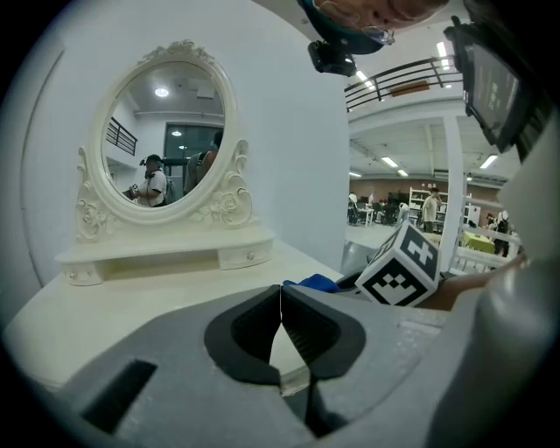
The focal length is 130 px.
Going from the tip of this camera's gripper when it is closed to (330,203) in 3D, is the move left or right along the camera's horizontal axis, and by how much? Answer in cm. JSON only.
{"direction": "right", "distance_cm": 33.0}

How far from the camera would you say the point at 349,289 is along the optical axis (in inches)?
7.44

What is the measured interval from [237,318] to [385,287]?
134 mm

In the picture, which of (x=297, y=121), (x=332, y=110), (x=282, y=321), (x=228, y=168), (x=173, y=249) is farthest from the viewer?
(x=332, y=110)

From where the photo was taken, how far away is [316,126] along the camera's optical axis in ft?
2.204

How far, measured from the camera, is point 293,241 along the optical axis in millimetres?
718

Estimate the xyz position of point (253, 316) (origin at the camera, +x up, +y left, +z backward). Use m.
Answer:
(-0.057, 0.016, -0.069)

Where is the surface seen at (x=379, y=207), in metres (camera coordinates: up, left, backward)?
(0.520, -3.708, -4.258)

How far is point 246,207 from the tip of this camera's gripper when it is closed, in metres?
0.457

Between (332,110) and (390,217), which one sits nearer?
(332,110)

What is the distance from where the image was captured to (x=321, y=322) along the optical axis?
61mm

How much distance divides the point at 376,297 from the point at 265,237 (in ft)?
1.362

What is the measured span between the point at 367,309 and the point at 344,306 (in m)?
0.014

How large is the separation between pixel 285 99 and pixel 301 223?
0.668 meters

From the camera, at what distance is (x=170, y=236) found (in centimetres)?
40.7

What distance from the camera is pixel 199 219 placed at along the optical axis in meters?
0.454

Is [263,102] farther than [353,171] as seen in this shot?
No

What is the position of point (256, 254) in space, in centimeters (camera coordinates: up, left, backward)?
(-12.3, 8.7, -48.9)

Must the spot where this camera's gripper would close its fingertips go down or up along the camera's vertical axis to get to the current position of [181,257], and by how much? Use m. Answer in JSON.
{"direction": "down", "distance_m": 0.080}

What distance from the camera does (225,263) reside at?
446 mm

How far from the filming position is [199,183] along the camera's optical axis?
0.442 meters

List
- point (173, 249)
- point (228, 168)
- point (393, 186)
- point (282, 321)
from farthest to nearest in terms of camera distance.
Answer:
1. point (393, 186)
2. point (228, 168)
3. point (173, 249)
4. point (282, 321)

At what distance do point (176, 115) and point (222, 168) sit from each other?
0.301 meters

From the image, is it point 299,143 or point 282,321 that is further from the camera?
point 299,143

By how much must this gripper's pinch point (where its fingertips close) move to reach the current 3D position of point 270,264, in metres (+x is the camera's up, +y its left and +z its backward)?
(-0.118, 0.044, -0.402)

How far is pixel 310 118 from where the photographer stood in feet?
2.091

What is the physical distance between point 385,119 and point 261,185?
296.9 centimetres
